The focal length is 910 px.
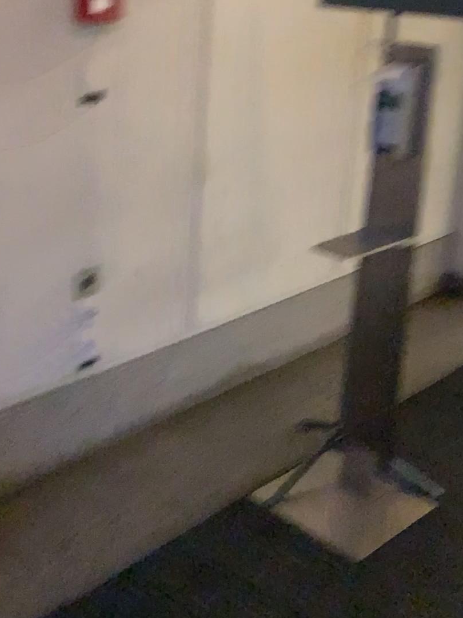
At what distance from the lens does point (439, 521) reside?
110 inches

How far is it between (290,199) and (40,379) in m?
1.26

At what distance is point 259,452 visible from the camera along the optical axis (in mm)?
3030

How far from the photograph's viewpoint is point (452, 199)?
4398 mm

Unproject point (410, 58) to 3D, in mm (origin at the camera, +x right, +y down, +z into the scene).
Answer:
(447, -629, 2287)

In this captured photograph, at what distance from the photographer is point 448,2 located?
7.53 feet

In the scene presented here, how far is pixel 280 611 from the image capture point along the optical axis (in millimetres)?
2357

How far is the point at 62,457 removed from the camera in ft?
9.38

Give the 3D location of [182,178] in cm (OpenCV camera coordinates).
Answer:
(-16, -42, 292)

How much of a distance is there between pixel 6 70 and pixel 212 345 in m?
1.36

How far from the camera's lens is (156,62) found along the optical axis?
2.69 m

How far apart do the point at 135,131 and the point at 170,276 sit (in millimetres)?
537

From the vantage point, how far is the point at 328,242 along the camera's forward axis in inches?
149

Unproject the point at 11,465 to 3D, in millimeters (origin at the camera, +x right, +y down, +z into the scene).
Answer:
(-655, 465, 2702)

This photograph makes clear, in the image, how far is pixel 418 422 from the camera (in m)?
3.34

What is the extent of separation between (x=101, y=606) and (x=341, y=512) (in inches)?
32.0
